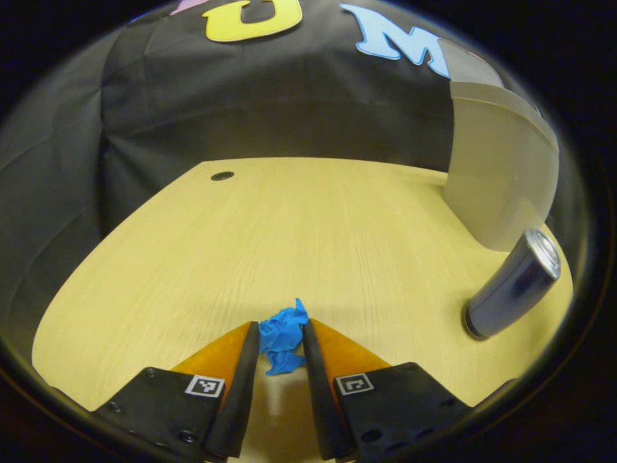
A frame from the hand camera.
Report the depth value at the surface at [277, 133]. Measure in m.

Around 0.496 m.

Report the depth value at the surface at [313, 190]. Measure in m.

Around 0.372 m.

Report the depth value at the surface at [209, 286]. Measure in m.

Around 0.189 m.

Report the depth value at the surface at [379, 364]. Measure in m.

Around 0.077 m.

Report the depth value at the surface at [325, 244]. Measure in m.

Around 0.252 m.

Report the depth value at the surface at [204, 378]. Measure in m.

Around 0.056 m.

